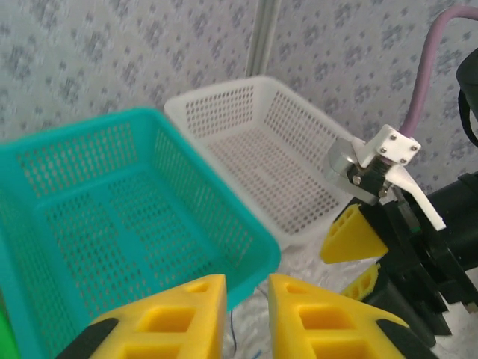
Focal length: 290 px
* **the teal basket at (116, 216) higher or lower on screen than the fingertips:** Higher.
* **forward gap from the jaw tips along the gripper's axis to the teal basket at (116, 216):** 0.32 m.
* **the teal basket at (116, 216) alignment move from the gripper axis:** Left: 0.20 m / down: 0.18 m.
